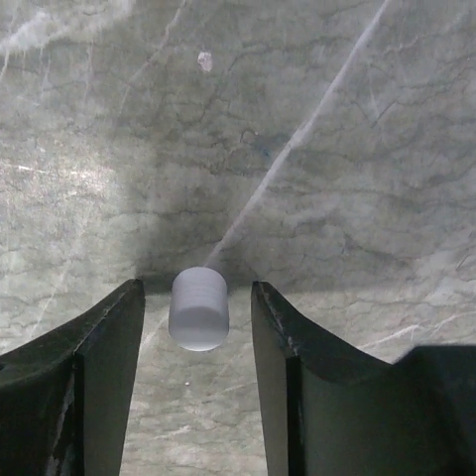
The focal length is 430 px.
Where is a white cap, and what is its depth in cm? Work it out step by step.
Location: (199, 316)
Edges: (198, 267), (198, 350)
Apparent size = 350 - 267 = 83 px
Actual size: about 2.8 cm
Depth = focal length * actual size / apparent size = 430 * 2.8 / 83 = 14.5 cm
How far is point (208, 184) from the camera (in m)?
0.135
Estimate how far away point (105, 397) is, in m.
0.097
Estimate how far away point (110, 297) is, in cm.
12.6
